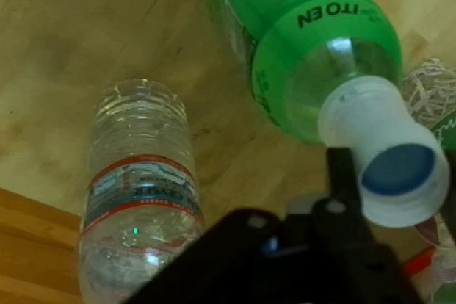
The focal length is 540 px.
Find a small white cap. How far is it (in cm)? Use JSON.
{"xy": [369, 125], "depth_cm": 16.6}
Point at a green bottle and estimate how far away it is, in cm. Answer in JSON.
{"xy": [310, 34], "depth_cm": 19.9}
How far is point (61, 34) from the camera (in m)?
0.332
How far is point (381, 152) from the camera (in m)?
0.158
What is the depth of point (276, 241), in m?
0.117
